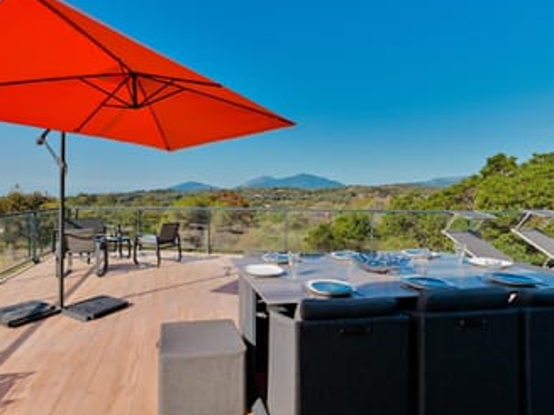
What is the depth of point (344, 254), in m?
2.938
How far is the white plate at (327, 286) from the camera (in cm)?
191.2
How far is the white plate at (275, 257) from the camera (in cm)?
276.0
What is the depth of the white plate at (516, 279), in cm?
211.1
